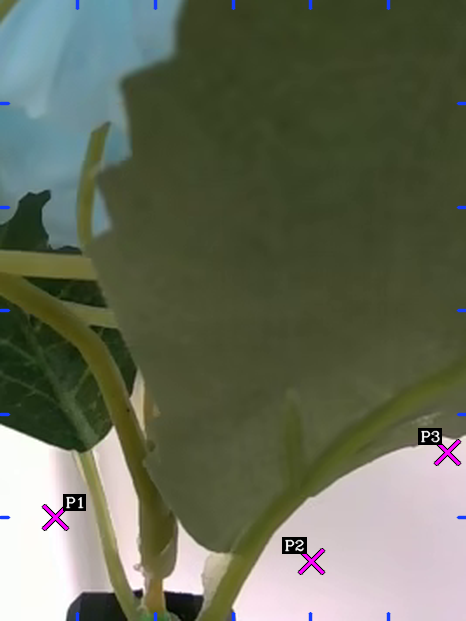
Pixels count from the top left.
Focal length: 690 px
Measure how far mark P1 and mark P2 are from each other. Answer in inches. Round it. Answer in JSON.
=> {"estimate_in": 4}
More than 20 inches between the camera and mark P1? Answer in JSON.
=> {"estimate": false}
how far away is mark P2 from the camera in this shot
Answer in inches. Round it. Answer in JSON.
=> {"estimate_in": 12}
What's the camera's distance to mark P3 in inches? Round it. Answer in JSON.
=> {"estimate_in": 13}
